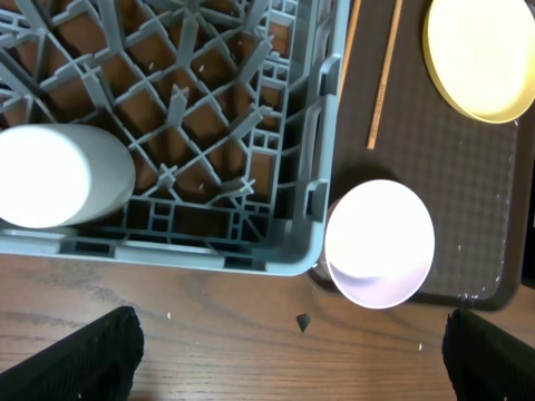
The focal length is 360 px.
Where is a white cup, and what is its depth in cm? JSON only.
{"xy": [56, 174], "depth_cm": 19.7}
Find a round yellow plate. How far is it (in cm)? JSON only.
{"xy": [482, 38], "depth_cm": 44.6}
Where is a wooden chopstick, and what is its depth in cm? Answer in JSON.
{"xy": [392, 38], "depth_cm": 40.0}
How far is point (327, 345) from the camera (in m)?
0.368
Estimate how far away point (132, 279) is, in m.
0.306
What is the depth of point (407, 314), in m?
0.403
